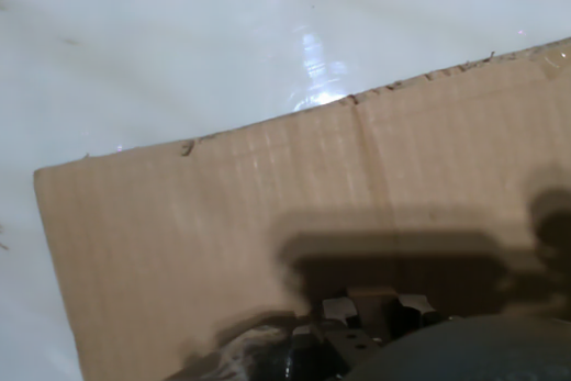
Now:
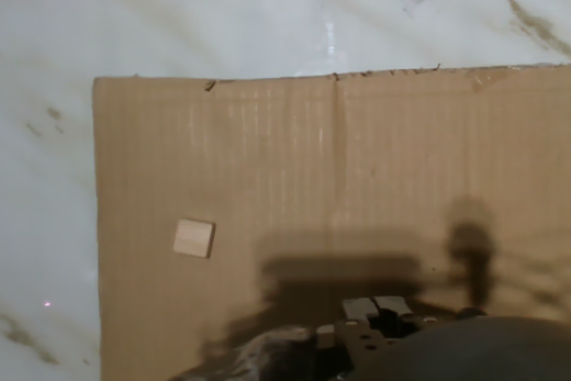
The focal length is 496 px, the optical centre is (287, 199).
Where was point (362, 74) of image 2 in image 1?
[389, 87]
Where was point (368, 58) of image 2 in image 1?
[392, 64]
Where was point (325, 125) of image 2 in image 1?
[353, 167]
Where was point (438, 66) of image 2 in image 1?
[492, 55]
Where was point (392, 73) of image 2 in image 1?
[429, 77]
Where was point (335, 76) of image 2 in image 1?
[352, 98]
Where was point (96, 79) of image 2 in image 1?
[36, 172]
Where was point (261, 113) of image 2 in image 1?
[264, 169]
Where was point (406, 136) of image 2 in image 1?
[467, 159]
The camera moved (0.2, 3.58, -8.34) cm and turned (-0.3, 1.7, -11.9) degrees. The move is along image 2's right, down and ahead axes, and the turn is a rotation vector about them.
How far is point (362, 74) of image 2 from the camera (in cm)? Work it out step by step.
In image 1: (389, 87)
Lens distortion: small
Corrected for the turn = (389, 87) rotated by (0.3, -1.7, 11.9) degrees = (395, 107)
Parallax in x = 395 − 362 = 33 px
Pixels from centre = 395 − 287 = 108 px
Depth = (focal length × move right − pixels from centre × move ahead) / parallax = (496 × 0.2 − 108 × (-8.34)) / 33 = (99.2 − (-900.72)) / 33 = 999.92 / 33 = 30.3 cm
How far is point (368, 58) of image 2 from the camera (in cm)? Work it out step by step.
In image 1: (392, 64)
Lens distortion: small
Corrected for the turn = (392, 64) rotated by (0.3, -1.7, 11.9) degrees = (403, 85)
Parallax in x = 403 − 368 = 35 px
Pixels from centre = 403 − 287 = 116 px
Depth = (focal length × move right − pixels from centre × move ahead) / parallax = (496 × 0.2 − 116 × (-8.34)) / 35 = (99.2 − (-967.44)) / 35 = 1066.64 / 35 = 30.5 cm
